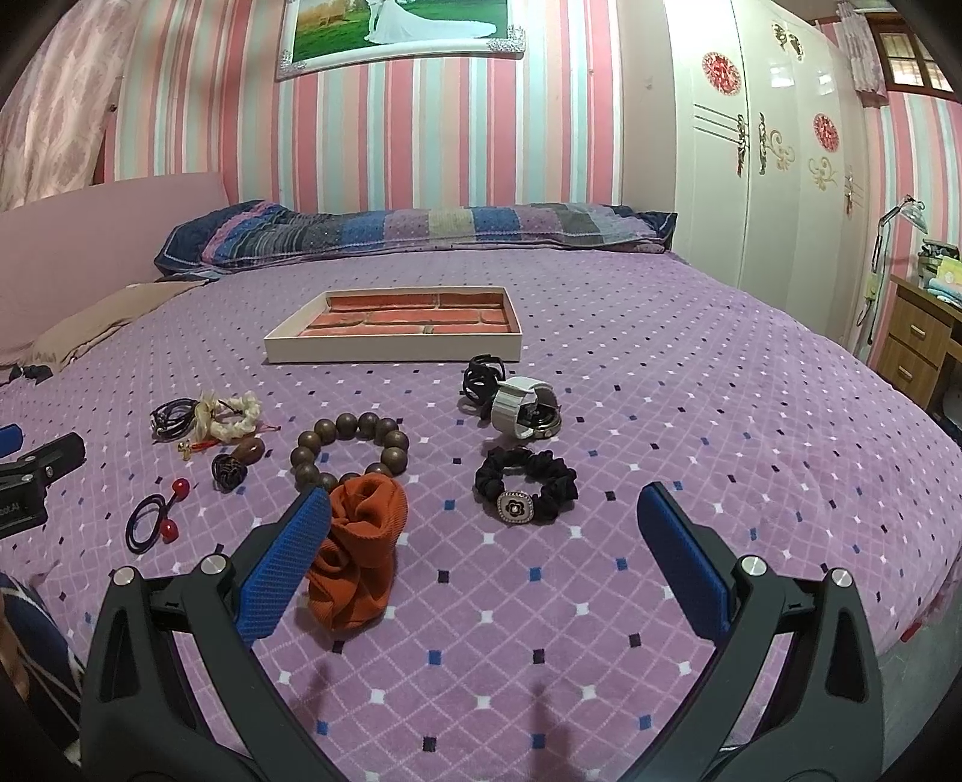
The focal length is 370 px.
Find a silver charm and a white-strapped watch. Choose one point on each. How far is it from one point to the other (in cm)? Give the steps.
Silver charm: at (516, 509), depth ≈ 21.8 cm
White-strapped watch: at (516, 392), depth ≈ 26.9 cm
Offset across the image ≈ 7.0 cm
Depth offset = 26.9 − 21.8 = 5.1 cm
Distance = √(offset across the image² + depth offset²) = √(7.0² + 5.1²) = 8.7 cm
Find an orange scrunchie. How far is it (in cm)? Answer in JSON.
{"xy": [352, 571], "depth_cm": 15.6}
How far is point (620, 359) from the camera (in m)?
0.434
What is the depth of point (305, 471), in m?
0.238
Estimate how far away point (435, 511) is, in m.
0.228
